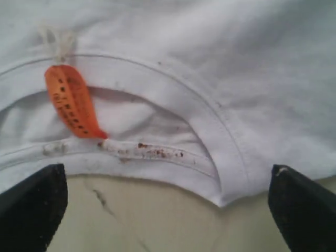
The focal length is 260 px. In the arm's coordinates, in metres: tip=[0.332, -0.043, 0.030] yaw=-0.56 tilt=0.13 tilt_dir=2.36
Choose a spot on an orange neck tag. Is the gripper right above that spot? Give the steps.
Orange neck tag: pixel (71, 102)
Spot straight below the gripper: (178, 145)
Offset right in the image ≈ -0.058 m
Offset up in the image ≈ 0.029 m
Image right, in the arm's axes = (cos(yaw), sin(yaw)) = (cos(-0.56), sin(-0.56)) = (0.847, -0.531)
Image up, in the arm's axes = (-sin(yaw), cos(yaw)) = (0.531, 0.847)
Move = offset right * image right + offset up * image up = -0.058 * (0.847, -0.531) + 0.029 * (0.531, 0.847) = (-0.034, 0.055) m
New position = tip + move = (0.332, -0.043) + (-0.034, 0.055) = (0.298, 0.012) m
Distance to move = sqrt((-0.034)^2 + 0.055^2) = 0.065 m
Lined up (within 0.02 m)? 0.065 >= 0.02, so no
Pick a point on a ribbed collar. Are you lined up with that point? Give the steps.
Ribbed collar: pixel (174, 99)
Spot straight below the gripper: (178, 145)
Offset right in the image ≈ -0.003 m
Offset up in the image ≈ 0.029 m
Image right, in the arm's axes = (cos(yaw), sin(yaw)) = (cos(-0.56), sin(-0.56)) = (0.847, -0.531)
Image up, in the arm's axes = (-sin(yaw), cos(yaw)) = (0.531, 0.847)
Move = offset right * image right + offset up * image up = -0.003 * (0.847, -0.531) + 0.029 * (0.531, 0.847) = (0.013, 0.026) m
New position = tip + move = (0.332, -0.043) + (0.013, 0.026) = (0.345, -0.017) m
Distance to move = sqrt(0.013^2 + 0.026^2) = 0.029 m
Lined up (within 0.02 m)? 0.029 >= 0.02, so no
